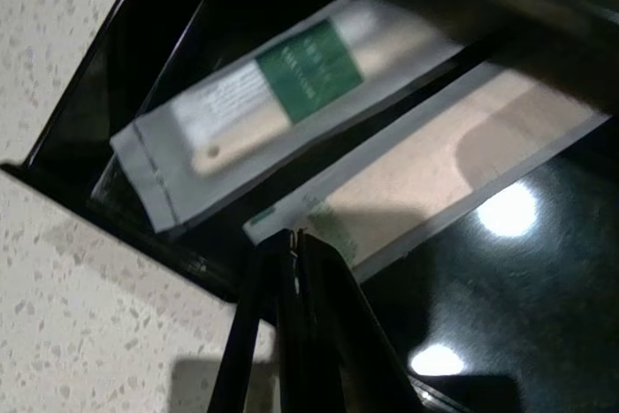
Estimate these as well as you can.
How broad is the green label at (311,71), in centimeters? 2.8 cm
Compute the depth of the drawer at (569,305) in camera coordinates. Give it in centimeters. 18.7 cm
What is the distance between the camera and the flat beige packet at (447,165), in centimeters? 18.4 cm
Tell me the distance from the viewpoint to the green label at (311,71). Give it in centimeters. 18.8 cm
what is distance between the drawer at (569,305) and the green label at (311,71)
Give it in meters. 0.115 m
